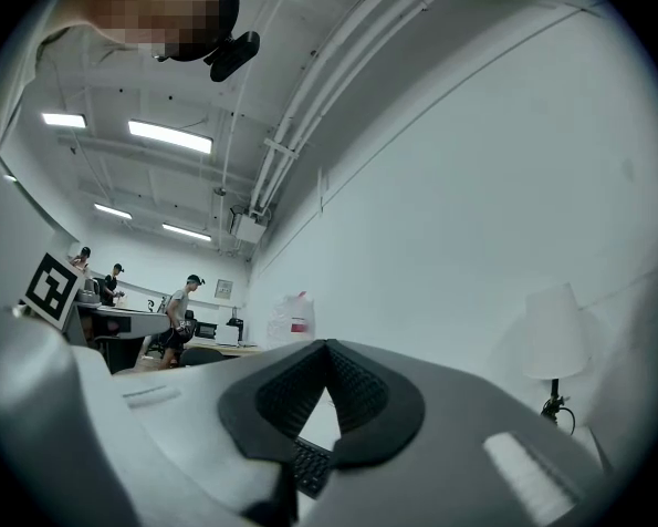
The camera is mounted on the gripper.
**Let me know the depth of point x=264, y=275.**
Relative to the camera, point x=264, y=275 sits at a depth of 3.11 metres.

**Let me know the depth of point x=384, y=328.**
Relative to the camera, point x=384, y=328 sits at a depth of 0.70 metres.

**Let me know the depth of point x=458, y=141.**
Relative to the camera, point x=458, y=141 sits at a depth of 0.52 metres.

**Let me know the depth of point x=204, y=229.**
Relative to the camera, point x=204, y=229 sits at a depth of 3.89 metres.

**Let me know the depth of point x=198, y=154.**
Relative to the camera, point x=198, y=154 sits at a depth of 2.14 metres.

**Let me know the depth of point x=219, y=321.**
Relative to the camera, point x=219, y=321 sits at a depth of 4.47 metres.

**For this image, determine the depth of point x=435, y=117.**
The distance between the lens and point x=435, y=117 is 0.63 metres.

